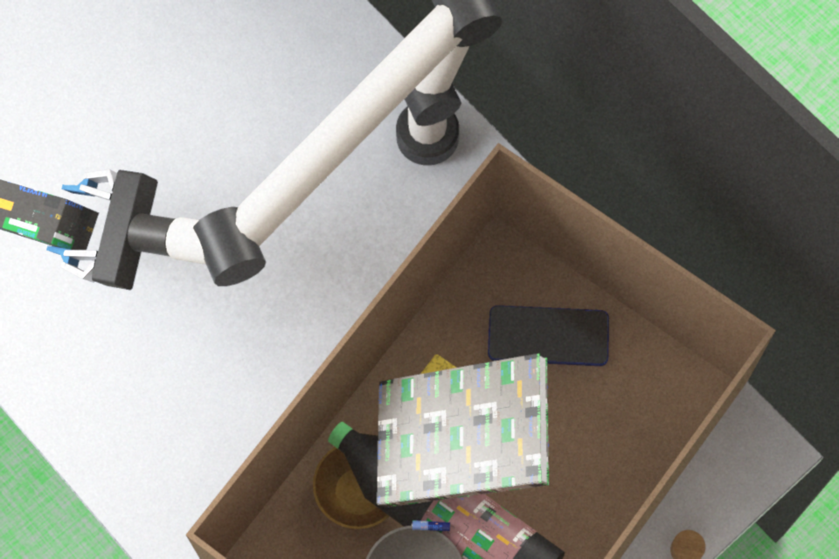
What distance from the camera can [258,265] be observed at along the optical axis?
2.173 meters

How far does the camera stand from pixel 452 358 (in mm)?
2429

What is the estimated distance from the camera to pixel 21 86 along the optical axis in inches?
100.96

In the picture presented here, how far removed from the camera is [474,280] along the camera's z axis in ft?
8.083

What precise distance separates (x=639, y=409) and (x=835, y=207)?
0.395 metres

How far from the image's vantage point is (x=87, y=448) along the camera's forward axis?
2396 mm

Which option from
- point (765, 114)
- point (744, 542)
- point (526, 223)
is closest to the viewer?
point (765, 114)

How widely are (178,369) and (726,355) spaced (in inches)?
27.39

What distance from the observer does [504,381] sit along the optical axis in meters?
2.166

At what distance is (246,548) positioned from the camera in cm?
234.8

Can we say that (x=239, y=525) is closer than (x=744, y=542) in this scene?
Yes

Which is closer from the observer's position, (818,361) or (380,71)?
(380,71)

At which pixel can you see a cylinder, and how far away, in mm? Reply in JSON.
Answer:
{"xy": [688, 545], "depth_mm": 2324}

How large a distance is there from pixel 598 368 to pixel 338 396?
338mm

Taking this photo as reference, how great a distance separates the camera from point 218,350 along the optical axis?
7.997 ft

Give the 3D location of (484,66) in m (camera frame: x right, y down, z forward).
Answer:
(0.096, -0.314, 2.794)

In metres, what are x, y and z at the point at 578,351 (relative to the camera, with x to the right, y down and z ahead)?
(0.204, 0.092, 2.422)

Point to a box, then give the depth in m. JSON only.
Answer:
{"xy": [45, 217], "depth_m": 2.247}

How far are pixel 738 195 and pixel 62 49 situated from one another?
93.5 cm
